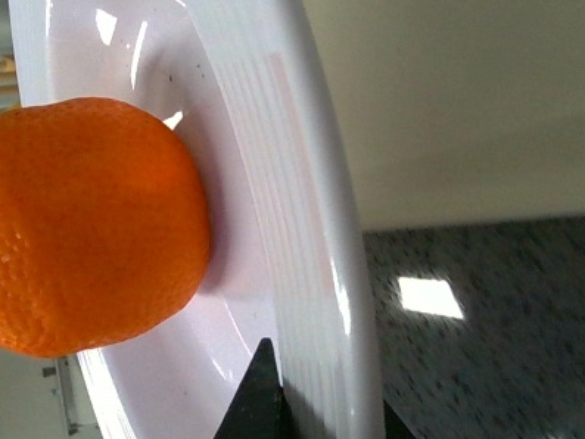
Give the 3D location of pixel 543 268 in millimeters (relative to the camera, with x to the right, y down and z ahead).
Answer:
(58, 12, 143)

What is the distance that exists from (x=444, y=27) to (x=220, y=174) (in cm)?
6.8

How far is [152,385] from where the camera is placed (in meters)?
0.194

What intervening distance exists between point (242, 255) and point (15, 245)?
2.14 inches

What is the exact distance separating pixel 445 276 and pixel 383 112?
5.2 cm

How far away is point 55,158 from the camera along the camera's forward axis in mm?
131

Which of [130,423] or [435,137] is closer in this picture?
[435,137]

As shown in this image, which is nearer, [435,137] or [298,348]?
[298,348]

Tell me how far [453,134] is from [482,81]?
1.7cm

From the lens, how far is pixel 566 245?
136 millimetres

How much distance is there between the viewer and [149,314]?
0.486 ft

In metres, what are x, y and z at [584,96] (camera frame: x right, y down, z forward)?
(0.058, -0.025, 0.123)

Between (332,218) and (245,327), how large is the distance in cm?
10.0

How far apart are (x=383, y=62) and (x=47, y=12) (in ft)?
0.342

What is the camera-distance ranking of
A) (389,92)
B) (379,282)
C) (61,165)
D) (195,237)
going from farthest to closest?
(379,282) → (389,92) → (195,237) → (61,165)

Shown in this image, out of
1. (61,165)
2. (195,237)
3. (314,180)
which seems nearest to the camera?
(314,180)

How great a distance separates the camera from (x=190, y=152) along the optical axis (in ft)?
0.526

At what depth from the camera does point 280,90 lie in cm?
6.3

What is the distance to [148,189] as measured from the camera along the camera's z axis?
14.1cm

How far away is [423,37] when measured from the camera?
15.9 centimetres

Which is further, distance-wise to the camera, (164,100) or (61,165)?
(164,100)

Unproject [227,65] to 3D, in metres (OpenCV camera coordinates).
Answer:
(-0.008, -0.019, 0.072)

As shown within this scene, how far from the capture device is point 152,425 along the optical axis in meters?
0.188
